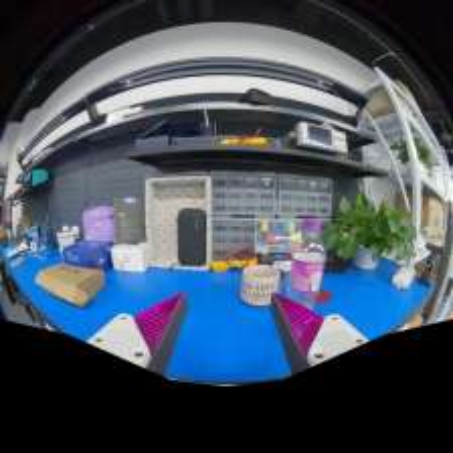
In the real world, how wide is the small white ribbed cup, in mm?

89 mm.

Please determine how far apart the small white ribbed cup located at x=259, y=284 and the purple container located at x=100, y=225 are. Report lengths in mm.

692 mm.

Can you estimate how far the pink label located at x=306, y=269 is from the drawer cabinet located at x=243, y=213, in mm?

485 mm.

